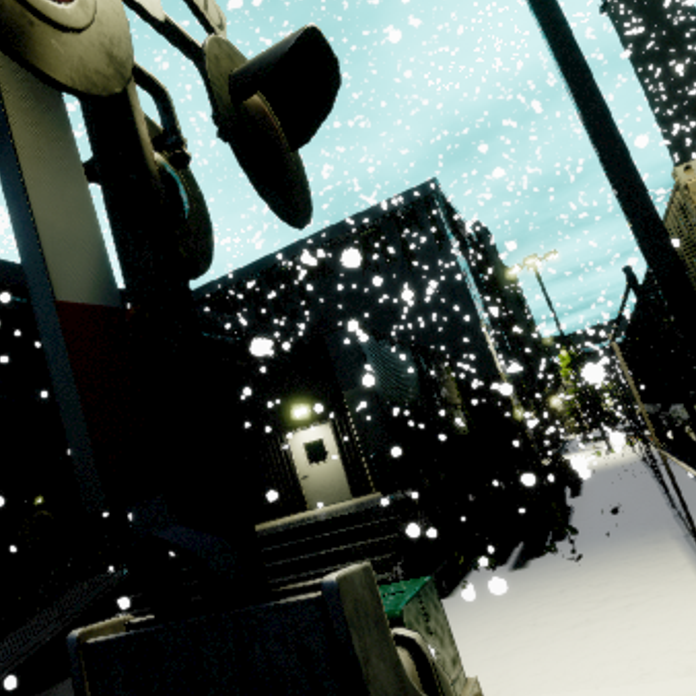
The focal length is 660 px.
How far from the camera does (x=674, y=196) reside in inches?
308

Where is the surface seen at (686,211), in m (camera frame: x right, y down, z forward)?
(3.46, -1.45, 7.65)

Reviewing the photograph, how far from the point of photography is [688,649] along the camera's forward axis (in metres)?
6.71

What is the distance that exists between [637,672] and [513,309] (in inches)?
1618

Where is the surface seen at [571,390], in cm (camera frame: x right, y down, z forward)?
(2134, 411, 7048)

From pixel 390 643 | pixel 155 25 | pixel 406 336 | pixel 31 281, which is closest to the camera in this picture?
pixel 31 281

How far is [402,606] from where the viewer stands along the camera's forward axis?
222 inches

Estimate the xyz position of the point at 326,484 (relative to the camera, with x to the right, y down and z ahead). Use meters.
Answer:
(-0.82, 4.23, 20.67)

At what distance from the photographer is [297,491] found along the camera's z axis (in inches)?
823

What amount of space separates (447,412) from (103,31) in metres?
30.3

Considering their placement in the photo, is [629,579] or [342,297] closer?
[629,579]

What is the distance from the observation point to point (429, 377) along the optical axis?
28.4 metres

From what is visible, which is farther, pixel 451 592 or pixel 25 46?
pixel 451 592

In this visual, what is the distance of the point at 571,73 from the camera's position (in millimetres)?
5471

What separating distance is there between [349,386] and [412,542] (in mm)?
7746

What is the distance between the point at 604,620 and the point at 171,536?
26.1ft

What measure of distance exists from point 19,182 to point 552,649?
7.70m

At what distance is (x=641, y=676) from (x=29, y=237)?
6645 millimetres

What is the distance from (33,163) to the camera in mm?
1421

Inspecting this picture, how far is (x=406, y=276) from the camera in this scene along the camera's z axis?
1465 inches

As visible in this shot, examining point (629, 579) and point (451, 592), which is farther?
point (451, 592)

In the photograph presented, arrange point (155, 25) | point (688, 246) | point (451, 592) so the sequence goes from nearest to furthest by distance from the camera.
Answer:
point (155, 25) < point (688, 246) < point (451, 592)

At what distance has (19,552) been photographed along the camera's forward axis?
629 inches
